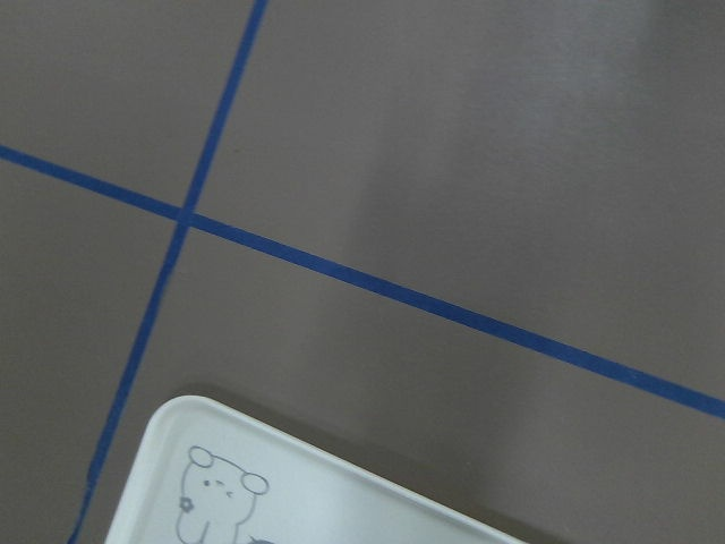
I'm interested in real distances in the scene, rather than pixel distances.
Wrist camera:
How long would a straight line from the spot at (11, 243) to the spot at (389, 201) be?
=> 29.4 cm
i need the depth for the spot at (346, 237)
=> 35.4 cm
Distance of the spot at (259, 153) from the lens?
=> 37.0 cm
